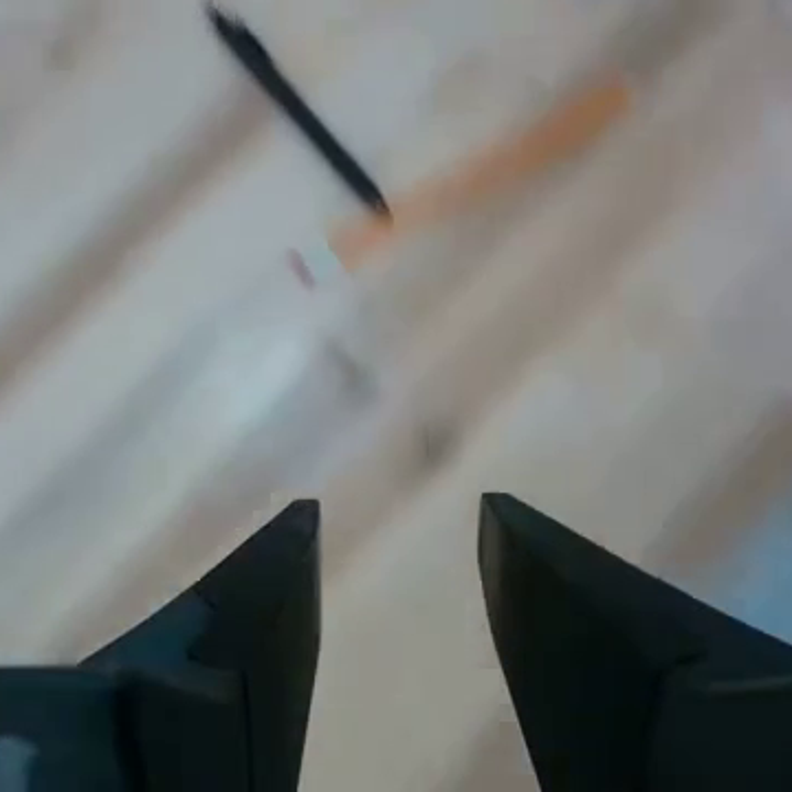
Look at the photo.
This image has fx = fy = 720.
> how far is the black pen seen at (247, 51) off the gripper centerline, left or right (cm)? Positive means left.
5.3
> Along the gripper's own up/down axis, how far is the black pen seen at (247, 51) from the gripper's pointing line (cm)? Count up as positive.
10.0
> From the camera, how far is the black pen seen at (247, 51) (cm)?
35.8
